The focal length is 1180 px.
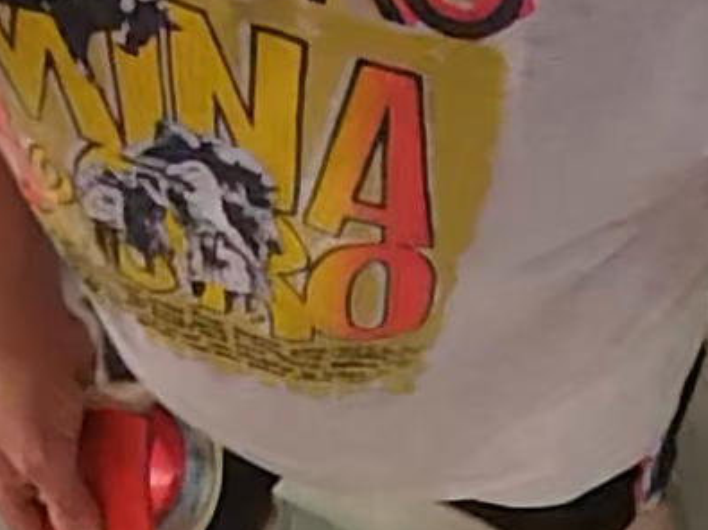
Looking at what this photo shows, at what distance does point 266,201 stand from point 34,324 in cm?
28.0

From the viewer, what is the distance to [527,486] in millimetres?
622

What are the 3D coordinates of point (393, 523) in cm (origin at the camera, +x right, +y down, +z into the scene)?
(4.7, 30.6, 136.9)

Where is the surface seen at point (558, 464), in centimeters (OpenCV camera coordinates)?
(10.6, 10.4, 60.3)

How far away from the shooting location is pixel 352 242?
1.163ft

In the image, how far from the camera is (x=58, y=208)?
0.424 m

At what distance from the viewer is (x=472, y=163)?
12.26 inches

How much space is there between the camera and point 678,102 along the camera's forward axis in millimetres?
283

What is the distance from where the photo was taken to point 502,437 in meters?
0.550

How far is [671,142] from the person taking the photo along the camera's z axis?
297 mm

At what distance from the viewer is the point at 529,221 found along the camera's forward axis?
33.5cm

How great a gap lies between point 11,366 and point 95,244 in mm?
190

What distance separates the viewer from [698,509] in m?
1.345

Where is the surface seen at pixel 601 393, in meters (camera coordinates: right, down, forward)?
(0.113, 0.059, 0.533)
